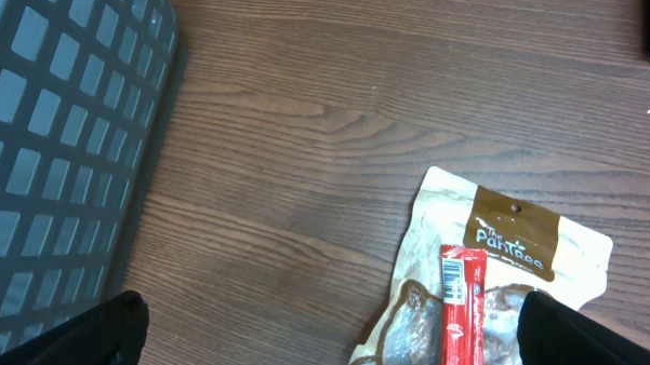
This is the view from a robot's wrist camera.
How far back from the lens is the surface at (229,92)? ~35.6 cm
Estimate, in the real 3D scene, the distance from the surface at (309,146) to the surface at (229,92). ~10.2 cm
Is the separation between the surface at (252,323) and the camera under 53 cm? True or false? true
